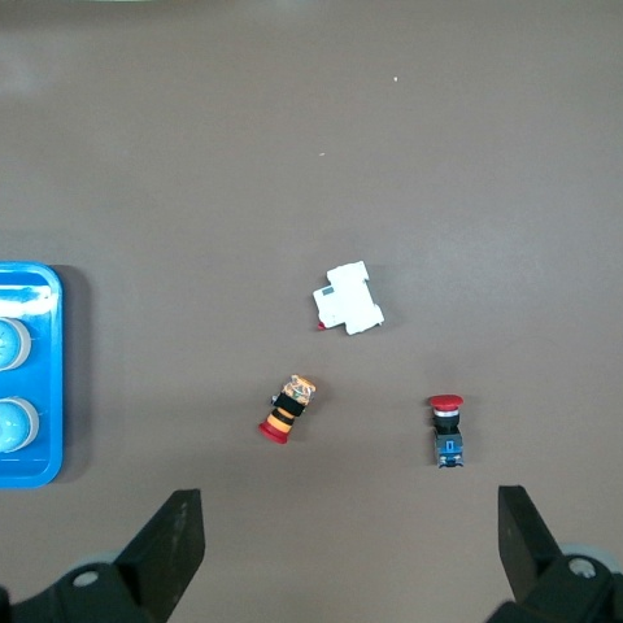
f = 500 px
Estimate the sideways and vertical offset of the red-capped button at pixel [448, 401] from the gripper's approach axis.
right: 89 mm / down: 88 mm

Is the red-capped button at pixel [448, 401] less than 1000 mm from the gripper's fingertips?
yes

